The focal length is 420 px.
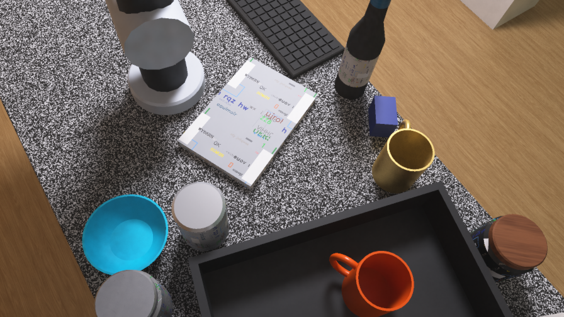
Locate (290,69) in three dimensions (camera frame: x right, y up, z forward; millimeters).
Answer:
(16, 171, 808)

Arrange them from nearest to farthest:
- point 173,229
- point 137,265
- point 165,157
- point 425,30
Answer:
point 137,265 < point 173,229 < point 165,157 < point 425,30

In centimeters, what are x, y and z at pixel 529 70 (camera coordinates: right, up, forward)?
(113.7, 40.3, 192.7)

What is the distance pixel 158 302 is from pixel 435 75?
1.69 metres

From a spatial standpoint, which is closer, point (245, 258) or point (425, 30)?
point (245, 258)

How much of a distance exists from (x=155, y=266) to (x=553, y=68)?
2.04m

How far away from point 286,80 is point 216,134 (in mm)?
173

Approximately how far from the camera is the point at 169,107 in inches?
28.97

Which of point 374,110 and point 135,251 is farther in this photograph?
point 374,110

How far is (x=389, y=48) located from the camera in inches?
75.96

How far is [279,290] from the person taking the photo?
0.64m

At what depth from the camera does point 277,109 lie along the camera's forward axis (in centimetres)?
76.3

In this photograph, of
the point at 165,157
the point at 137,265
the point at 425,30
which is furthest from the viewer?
the point at 425,30

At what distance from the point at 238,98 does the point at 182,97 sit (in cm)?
10.0

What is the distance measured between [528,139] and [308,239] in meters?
1.49

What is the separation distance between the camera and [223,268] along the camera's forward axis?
0.64 m

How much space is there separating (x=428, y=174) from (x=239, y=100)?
1.192 feet

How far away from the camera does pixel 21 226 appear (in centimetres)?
146.2

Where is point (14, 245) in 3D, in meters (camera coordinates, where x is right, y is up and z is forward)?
(-0.911, -0.297, 1.431)

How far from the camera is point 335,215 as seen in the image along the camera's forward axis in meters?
0.62

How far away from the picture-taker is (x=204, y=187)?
58.7 cm

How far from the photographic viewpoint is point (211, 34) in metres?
0.85
